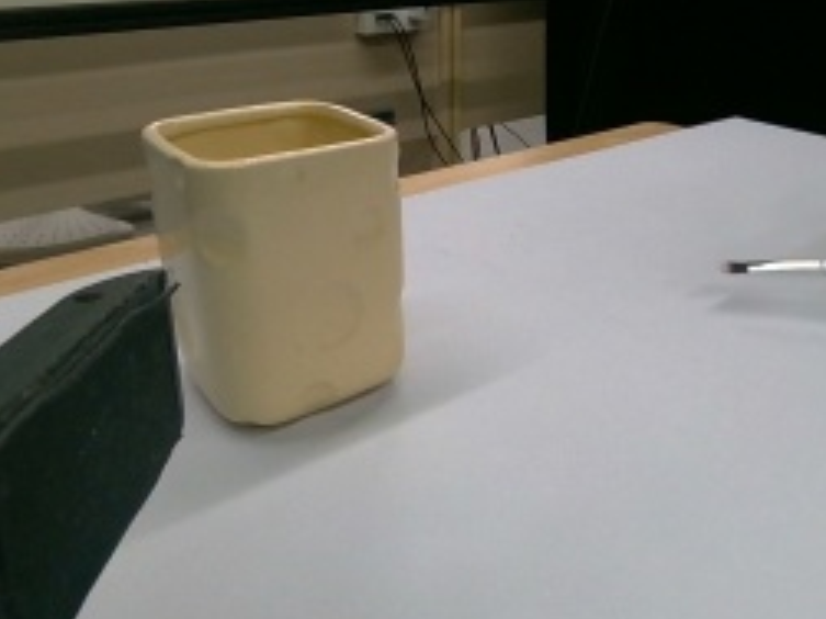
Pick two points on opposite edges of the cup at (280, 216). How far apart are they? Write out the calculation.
Real span: about 13.1 cm
Edges: (265, 107), (309, 410)
Span in the image = sqrt((309 - 265)^2 + (410 - 107)^2) = 306 px
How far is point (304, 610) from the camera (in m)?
0.204
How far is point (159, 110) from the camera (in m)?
1.425
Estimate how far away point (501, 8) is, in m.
1.827
